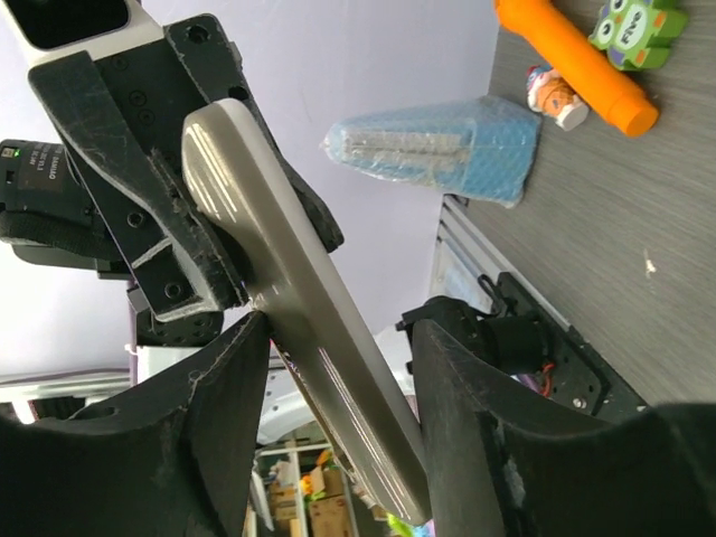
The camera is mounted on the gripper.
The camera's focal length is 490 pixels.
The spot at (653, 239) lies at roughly 371mm from the camera.
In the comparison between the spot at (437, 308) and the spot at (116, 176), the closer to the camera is the spot at (116, 176).
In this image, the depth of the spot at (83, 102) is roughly 162mm.
